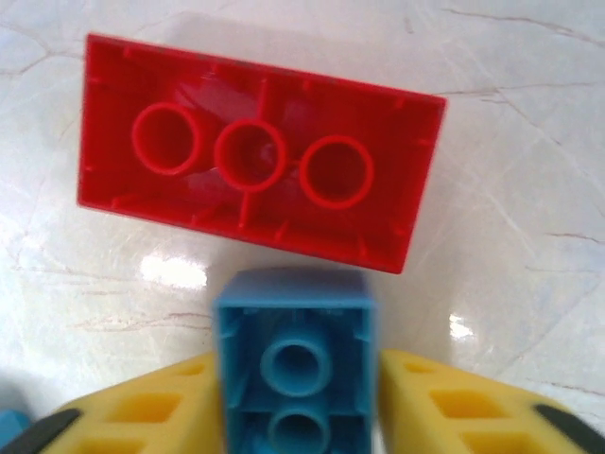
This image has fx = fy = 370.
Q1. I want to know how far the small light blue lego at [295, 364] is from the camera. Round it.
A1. Around 0.08 meters.

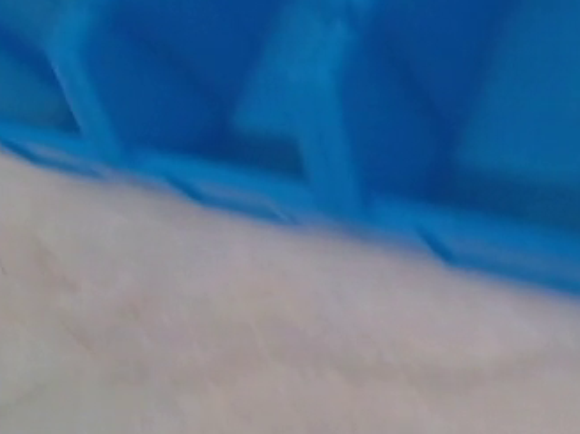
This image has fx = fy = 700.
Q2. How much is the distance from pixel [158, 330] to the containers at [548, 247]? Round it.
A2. Around 0.24 meters, point to point.

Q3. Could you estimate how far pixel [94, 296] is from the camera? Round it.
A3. Pixel [94, 296] sits about 0.45 meters away.

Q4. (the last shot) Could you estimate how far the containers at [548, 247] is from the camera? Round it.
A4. Roughly 0.25 meters.

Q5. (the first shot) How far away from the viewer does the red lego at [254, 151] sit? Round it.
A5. Roughly 0.08 meters.

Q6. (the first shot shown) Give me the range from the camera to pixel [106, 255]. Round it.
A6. Its depth is about 0.10 meters.

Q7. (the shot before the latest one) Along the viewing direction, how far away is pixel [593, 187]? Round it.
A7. Close to 0.08 meters.

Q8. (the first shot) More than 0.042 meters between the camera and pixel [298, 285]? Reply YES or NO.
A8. YES

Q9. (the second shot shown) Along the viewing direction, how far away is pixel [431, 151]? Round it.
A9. Roughly 0.33 meters from the viewpoint.

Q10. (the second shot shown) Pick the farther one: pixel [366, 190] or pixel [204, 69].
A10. Pixel [204, 69] is further.

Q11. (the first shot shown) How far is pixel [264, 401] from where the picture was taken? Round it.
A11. Estimated at 0.08 meters.

